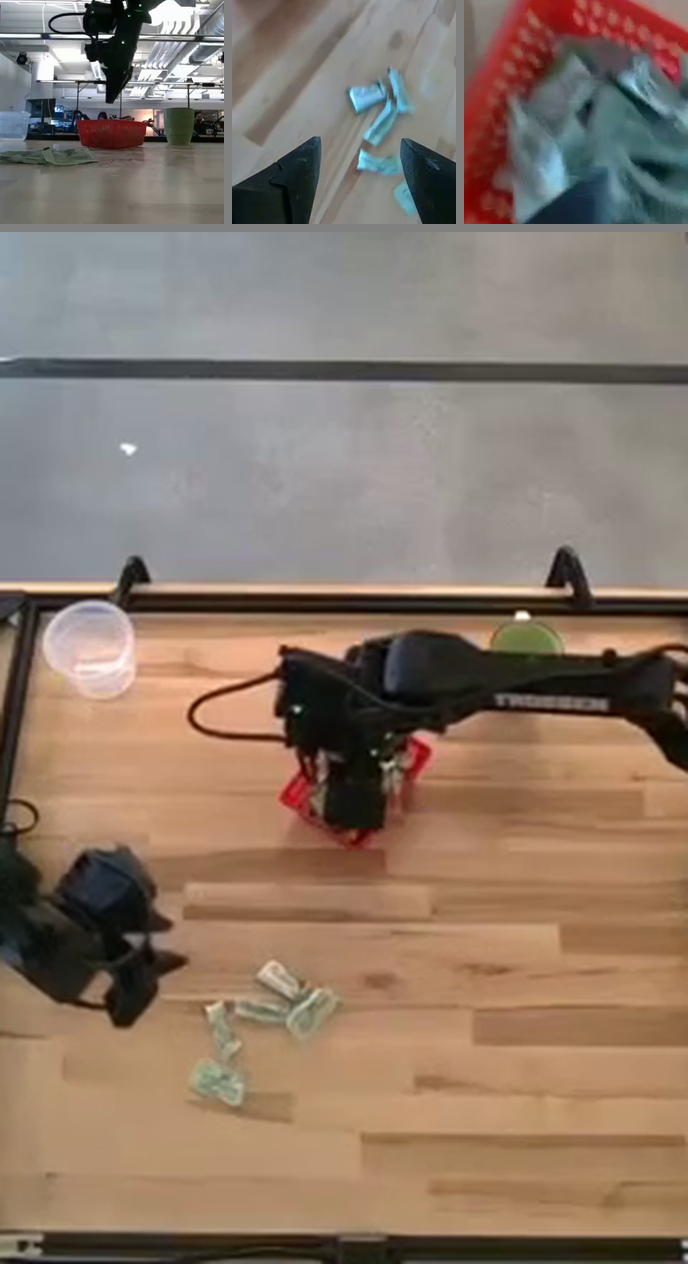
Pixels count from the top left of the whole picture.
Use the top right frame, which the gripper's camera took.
Query: In this picture, how far from the camera is the point at (556, 203) in inches? No need to be exact.
Result: Approximately 3 in
Query: Between the point at (601, 219) and the point at (545, 190), which is further from where the shot was taken?
Result: The point at (545, 190)
Query: Based on this photo, what's the distance between the point at (556, 203) and the point at (606, 152) in inches? No need to be exact.
Result: Approximately 3 in
Query: What's the depth of the point at (571, 210) in this frame in inches? No need to be exact.
Result: Approximately 3 in
Query: What depth would a depth sensor at the camera report for the point at (606, 152) in inches? No need to be exact.
Result: Approximately 6 in
Query: From where this photo was taken, how far away is the point at (580, 163) in inches? No need to be exact.
Result: Approximately 6 in
